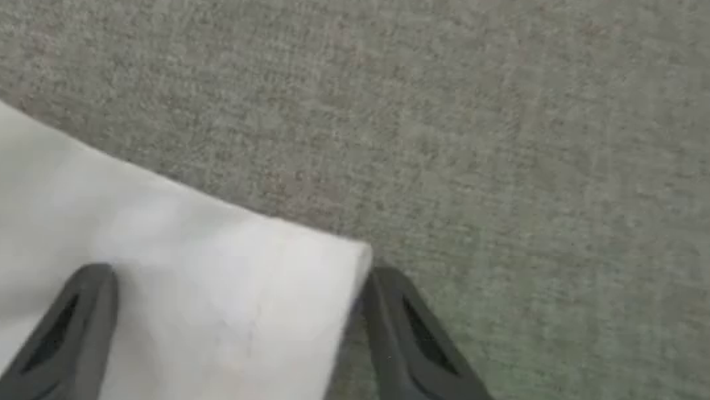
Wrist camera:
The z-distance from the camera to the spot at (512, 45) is 12.8 centimetres.
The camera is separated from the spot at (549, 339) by 11.4 centimetres.
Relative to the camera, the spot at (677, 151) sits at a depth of 13.1 centimetres.
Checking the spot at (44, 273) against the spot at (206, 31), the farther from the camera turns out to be the spot at (206, 31).
